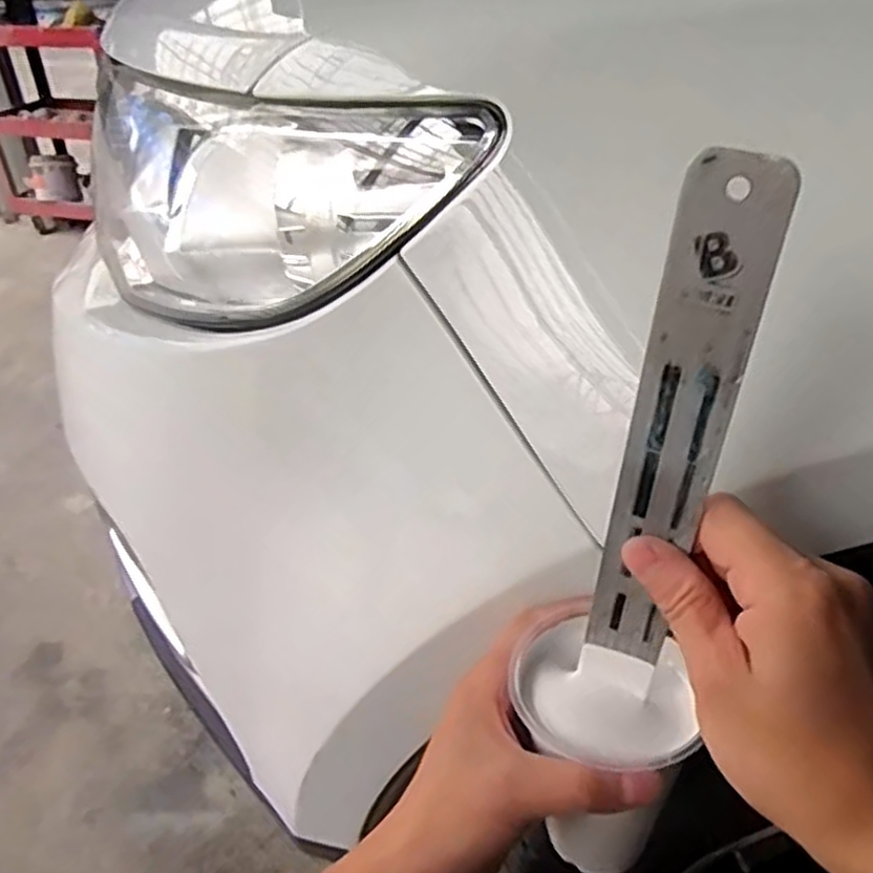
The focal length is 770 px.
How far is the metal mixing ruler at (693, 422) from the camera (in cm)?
28.0
